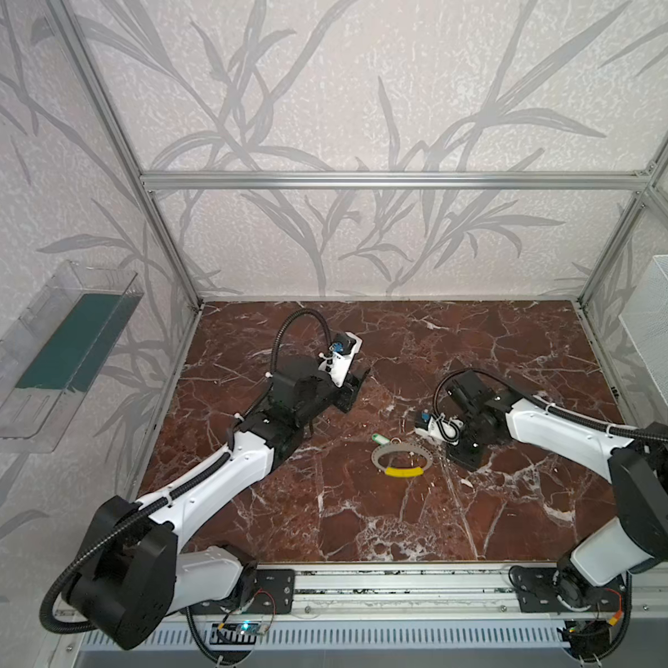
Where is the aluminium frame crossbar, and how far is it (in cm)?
(152, 180), 95.1 cm
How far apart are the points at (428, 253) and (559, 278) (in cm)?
41.3
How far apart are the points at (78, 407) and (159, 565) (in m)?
0.343
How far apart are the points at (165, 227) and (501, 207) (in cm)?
86.6
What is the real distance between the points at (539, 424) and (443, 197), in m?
0.648
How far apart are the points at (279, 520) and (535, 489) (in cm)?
54.4
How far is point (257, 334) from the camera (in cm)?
116.0
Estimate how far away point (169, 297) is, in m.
1.153
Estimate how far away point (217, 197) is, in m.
1.015
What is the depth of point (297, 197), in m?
1.021
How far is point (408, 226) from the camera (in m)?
1.097
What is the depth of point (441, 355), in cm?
110.9
